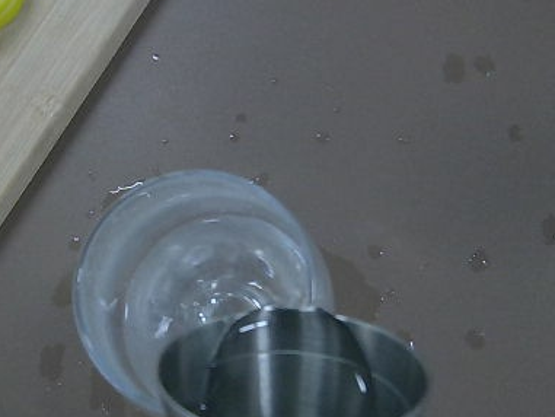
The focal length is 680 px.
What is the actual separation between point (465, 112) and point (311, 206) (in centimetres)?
10.0

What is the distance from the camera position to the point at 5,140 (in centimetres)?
37.3

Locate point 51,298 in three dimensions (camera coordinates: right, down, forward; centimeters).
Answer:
(-12.5, 5.0, 36.6)

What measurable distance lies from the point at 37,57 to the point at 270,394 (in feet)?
0.948

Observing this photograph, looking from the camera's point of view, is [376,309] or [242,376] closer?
[242,376]

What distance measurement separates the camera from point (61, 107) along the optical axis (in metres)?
0.378

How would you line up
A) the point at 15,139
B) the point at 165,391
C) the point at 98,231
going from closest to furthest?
the point at 165,391
the point at 98,231
the point at 15,139

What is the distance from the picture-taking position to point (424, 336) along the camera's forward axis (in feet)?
1.169

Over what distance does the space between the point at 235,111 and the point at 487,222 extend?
0.151 m

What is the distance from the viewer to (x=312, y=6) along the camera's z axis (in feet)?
1.330

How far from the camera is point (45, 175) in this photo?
38.4cm

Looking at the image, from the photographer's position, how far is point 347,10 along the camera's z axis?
40.4cm

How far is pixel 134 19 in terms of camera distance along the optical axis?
401mm

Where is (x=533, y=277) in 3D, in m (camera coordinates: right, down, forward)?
(0.133, 0.036, 0.362)

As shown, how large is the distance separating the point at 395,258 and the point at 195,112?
139 mm

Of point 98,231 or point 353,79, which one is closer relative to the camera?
point 98,231

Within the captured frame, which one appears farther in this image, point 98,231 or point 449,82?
point 449,82

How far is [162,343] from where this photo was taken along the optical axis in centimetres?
18.8

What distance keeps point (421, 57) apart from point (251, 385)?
276 millimetres

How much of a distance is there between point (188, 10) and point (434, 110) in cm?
15.5

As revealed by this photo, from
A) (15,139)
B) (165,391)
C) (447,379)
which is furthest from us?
(15,139)

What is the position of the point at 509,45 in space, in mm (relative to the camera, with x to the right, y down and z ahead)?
(130, -91, 395)

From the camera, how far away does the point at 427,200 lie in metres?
0.374
